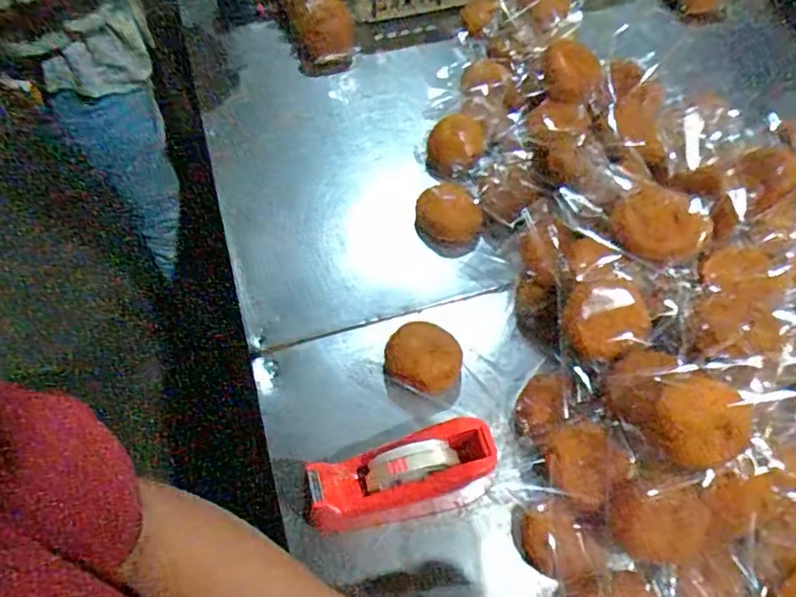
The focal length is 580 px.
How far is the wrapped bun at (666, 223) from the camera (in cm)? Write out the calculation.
Opposite edges: (609, 223), (712, 223)
Actual size ~ 12.4 cm
Size in pixels = 712 - 609 = 103 px
Depth = focal length * actual size / size in pixels = 580 * 12.4 / 103 = 69.8 cm
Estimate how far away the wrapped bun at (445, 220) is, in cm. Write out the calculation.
Opposite edges: (449, 183), (449, 257)
Actual size ~ 10.7 cm
Size in pixels = 257 - 183 = 74 px
Depth = focal length * actual size / size in pixels = 580 * 10.7 / 74 = 83.9 cm
